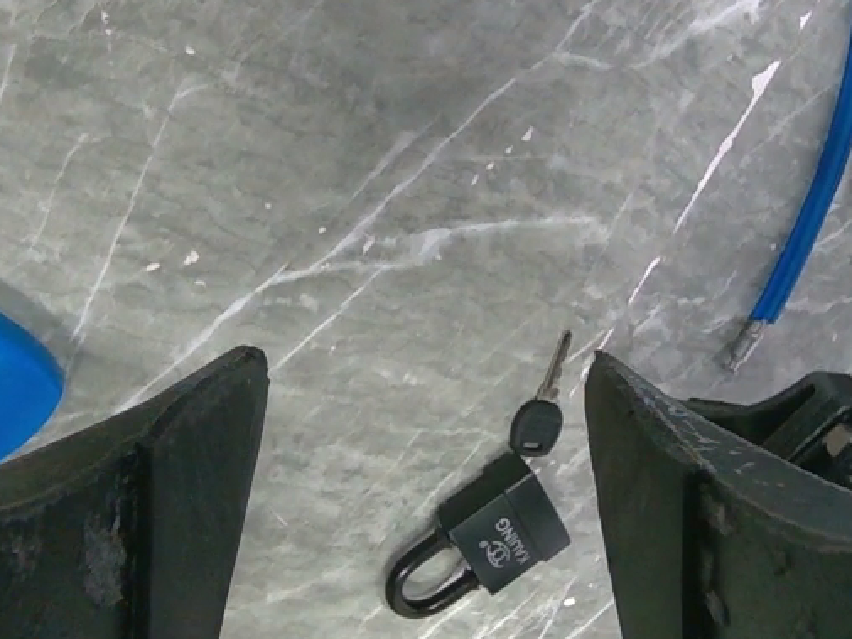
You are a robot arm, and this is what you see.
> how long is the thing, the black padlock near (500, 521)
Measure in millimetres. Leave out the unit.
89
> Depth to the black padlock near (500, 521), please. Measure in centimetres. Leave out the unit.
33.1
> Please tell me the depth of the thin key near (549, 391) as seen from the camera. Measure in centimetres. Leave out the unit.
35.6
